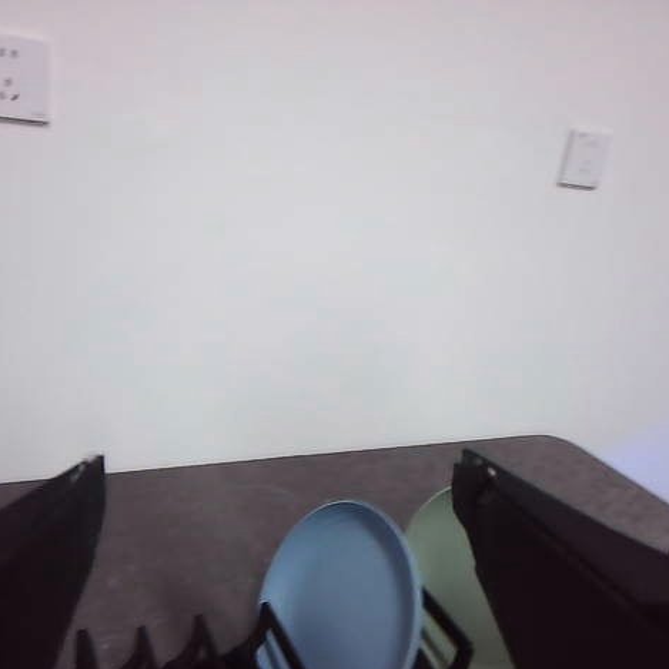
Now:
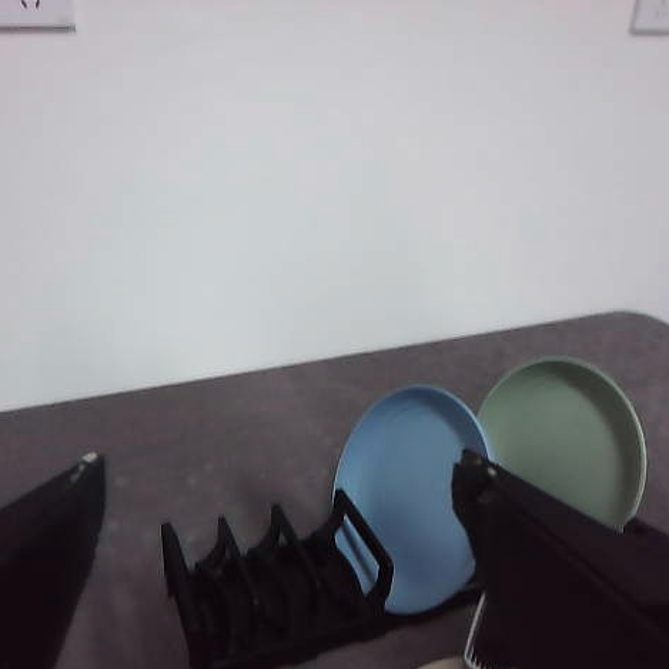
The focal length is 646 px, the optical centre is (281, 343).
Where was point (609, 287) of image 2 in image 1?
[534, 411]
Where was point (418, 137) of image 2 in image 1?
[366, 258]
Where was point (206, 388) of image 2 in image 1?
[138, 481]
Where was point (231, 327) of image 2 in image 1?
[171, 420]
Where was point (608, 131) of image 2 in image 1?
[536, 270]
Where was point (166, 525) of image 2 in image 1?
[82, 631]
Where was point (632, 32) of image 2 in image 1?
[559, 184]
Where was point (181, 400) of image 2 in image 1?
[111, 492]
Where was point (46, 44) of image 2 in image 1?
[21, 137]
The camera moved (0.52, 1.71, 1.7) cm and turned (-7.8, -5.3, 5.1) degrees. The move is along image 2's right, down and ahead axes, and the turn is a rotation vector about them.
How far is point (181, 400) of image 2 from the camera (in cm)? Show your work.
In image 1: (111, 492)
Lens distortion: small
With the camera's turn undone = (111, 492) rotated by (7.8, 5.3, -5.1) degrees = (186, 411)
Shift in y = 411 − 400 = 11 px
Pixels from centre = 411 − 343 = 68 px
Depth = (focal length × move down − pixels from centre × move ahead) ÷ shift = (646 × 1.71 − 68 × 1.7) ÷ 11 = (1104.66 − 115.6) ÷ 11 = 989.06 ÷ 11 = 89.9 cm
